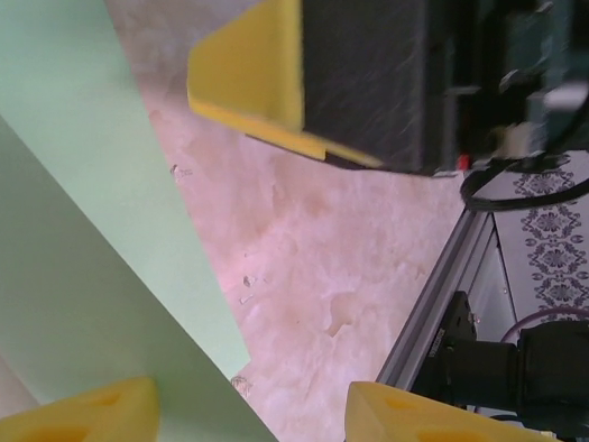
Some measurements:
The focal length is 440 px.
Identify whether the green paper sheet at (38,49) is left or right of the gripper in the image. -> left
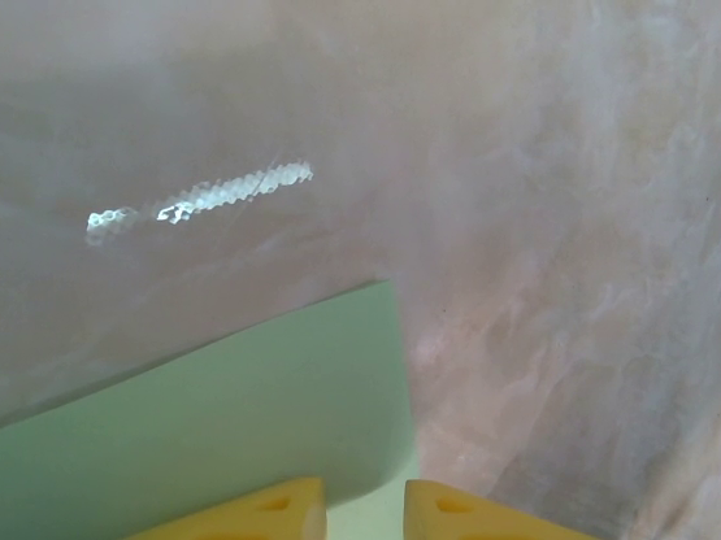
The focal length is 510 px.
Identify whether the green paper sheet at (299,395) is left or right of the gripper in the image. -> left
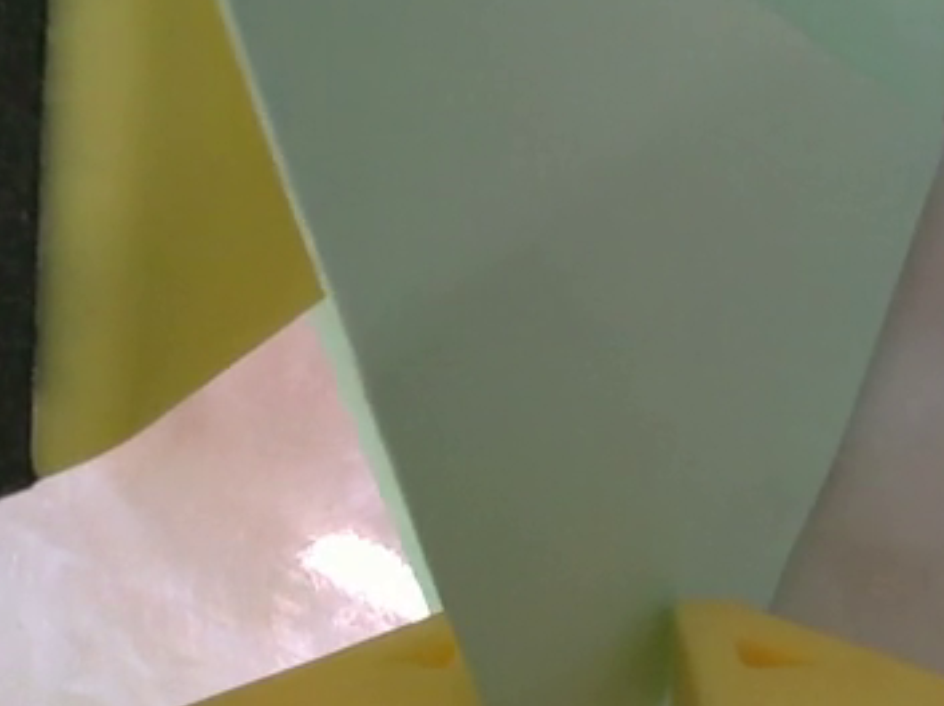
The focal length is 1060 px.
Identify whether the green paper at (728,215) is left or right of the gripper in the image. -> right
